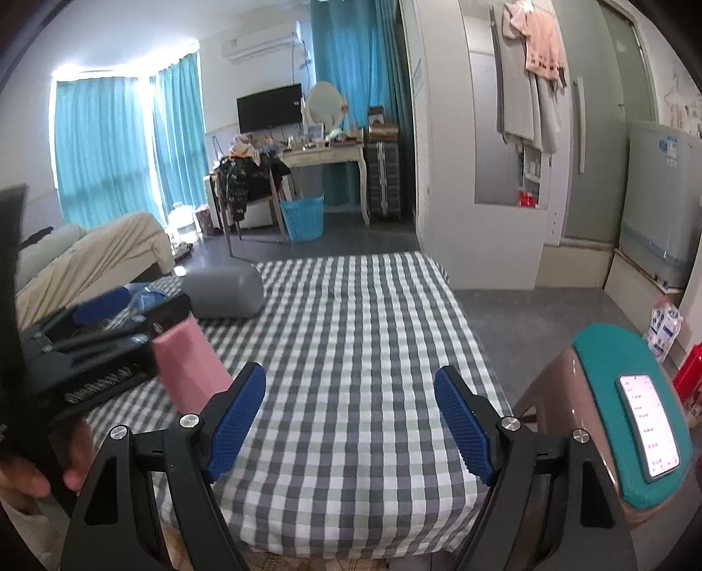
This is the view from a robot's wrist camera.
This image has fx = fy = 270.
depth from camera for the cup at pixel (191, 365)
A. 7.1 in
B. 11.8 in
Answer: A
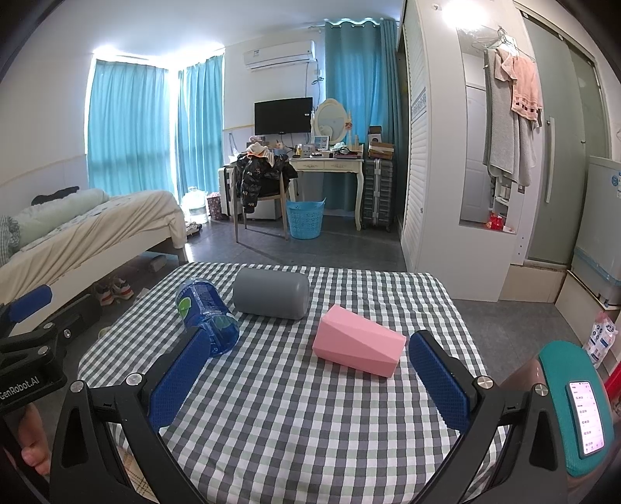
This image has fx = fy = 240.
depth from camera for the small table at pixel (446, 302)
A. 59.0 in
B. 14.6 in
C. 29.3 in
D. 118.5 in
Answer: B
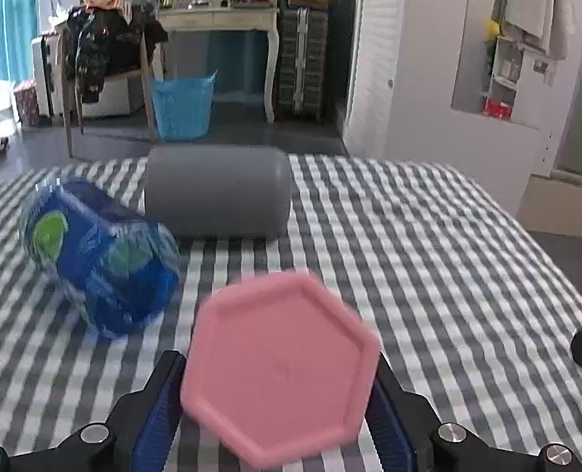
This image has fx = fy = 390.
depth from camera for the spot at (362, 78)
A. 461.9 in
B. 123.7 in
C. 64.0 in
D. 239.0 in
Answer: C
